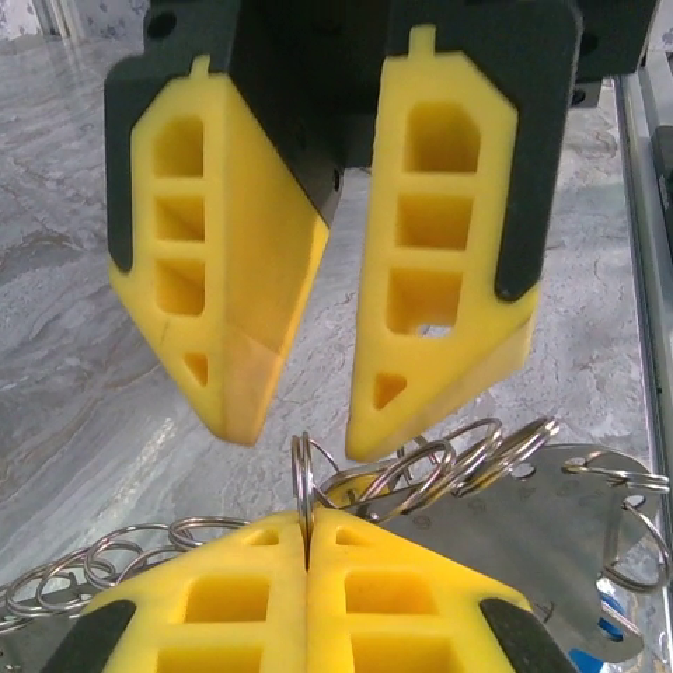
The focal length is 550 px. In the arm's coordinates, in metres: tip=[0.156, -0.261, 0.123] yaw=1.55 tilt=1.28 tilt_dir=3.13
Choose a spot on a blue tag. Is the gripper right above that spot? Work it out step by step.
Blue tag: pixel (606, 627)
Where the gripper would land: below the picture
Gap right in the picture ≈ 0.065 m
Gap up in the picture ≈ 0.000 m
Picture right, in the arm's axes = (cos(yaw), sin(yaw)) = (cos(1.55), sin(1.55)) = (0.021, 1.000)
Picture up, in the arm's axes = (-sin(yaw), cos(yaw)) = (-1.000, 0.021)
Move = gap right × picture right + gap up × picture up = 0.065 × (0.021, 1.000) + 0.000 × (-1.000, 0.021) = (0.001, 0.065) m
Target = tip + move = (0.156, -0.261) + (0.001, 0.065) = (0.157, -0.196) m
Distance to move = √(0.001² + 0.065²) = 0.065 m
Lined up (within 0.02 m)? 0.065 ≥ 0.02, so no
